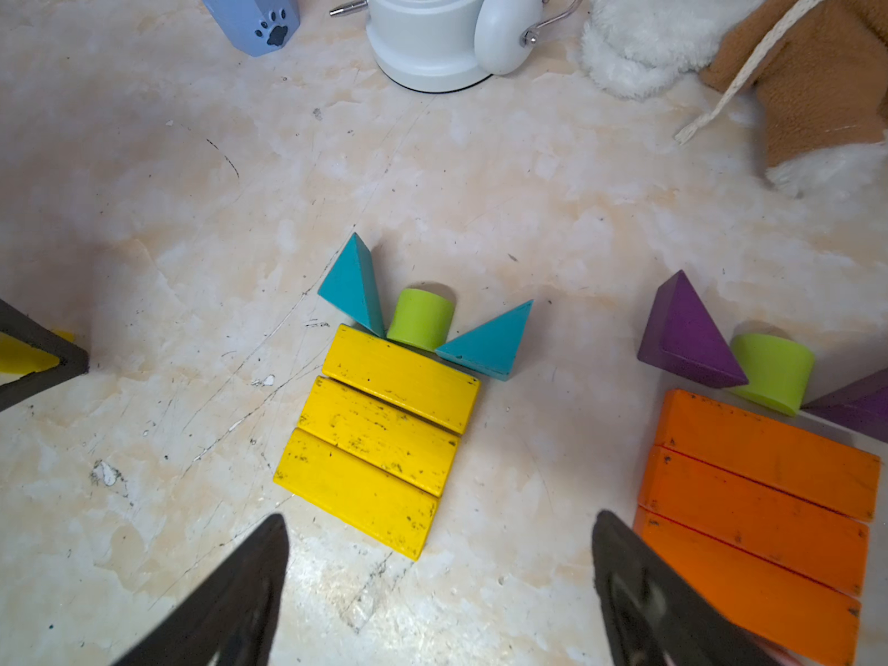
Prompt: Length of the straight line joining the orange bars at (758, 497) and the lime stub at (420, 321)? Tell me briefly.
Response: ~18.2 cm

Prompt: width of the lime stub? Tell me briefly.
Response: 3.3 cm

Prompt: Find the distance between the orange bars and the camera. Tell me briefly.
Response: I'd say 17.5 cm.

